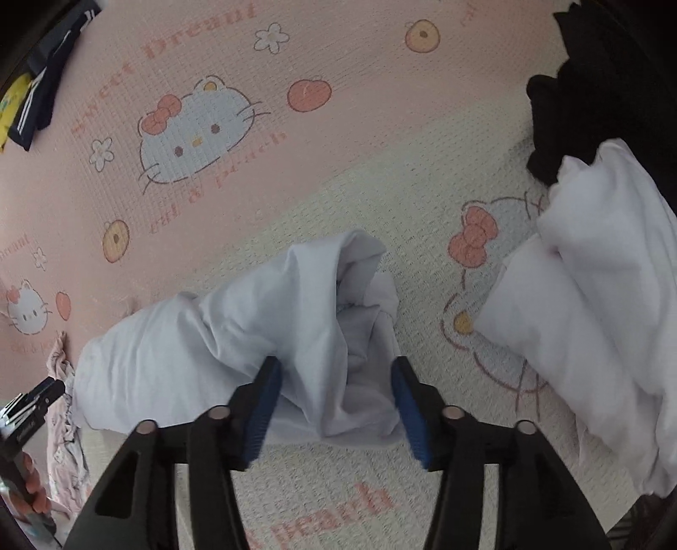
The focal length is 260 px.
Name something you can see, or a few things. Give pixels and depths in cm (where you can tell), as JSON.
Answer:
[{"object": "black garment", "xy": [566, 106]}, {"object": "cat-print sheet", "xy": [321, 139]}, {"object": "white garment", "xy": [211, 338], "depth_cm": 11.3}]

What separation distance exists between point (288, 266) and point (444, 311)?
0.105 meters

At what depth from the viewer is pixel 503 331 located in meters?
0.122

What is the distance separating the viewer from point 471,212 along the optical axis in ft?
0.577

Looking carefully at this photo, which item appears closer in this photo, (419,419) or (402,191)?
(419,419)

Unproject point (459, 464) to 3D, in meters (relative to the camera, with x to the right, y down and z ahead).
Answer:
(0.032, 0.045, 0.050)

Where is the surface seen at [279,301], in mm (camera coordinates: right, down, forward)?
(-23, 5, 103)

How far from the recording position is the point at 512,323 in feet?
0.378

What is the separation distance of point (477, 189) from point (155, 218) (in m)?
0.405

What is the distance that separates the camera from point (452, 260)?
166 mm

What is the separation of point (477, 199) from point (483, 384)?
141mm

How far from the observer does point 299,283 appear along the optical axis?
0.335 ft

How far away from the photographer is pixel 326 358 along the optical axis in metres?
0.093

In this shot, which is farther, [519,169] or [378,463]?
[519,169]

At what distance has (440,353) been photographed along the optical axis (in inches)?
5.73

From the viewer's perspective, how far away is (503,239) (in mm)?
160

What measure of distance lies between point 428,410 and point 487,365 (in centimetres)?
8.5
